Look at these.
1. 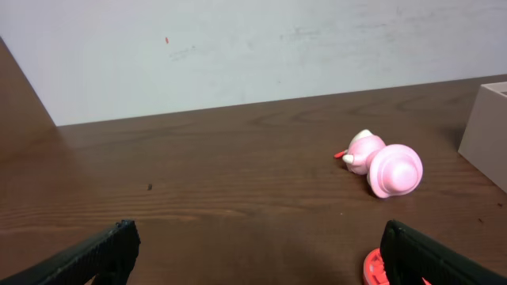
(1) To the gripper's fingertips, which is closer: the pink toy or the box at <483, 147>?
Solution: The pink toy.
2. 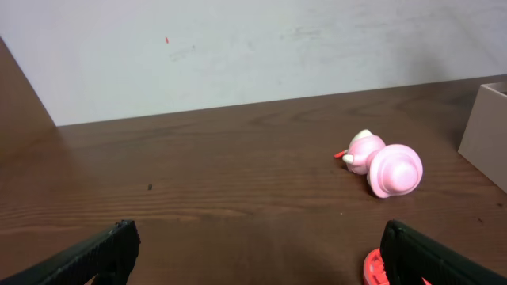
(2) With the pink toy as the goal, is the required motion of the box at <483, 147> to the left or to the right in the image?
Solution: Left.
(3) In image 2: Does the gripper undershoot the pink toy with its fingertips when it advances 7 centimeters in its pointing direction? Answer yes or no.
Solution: Yes.
